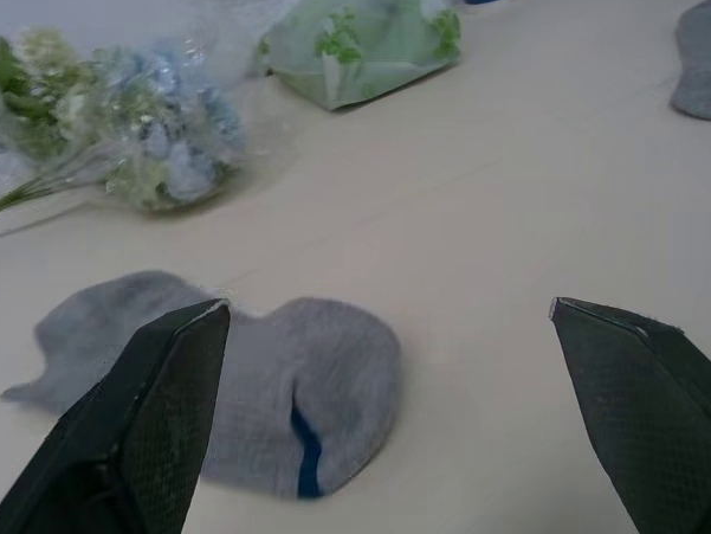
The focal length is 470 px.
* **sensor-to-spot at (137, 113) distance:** 310 millimetres
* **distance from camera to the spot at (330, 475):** 158 millimetres
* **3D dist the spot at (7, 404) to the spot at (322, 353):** 180 millimetres
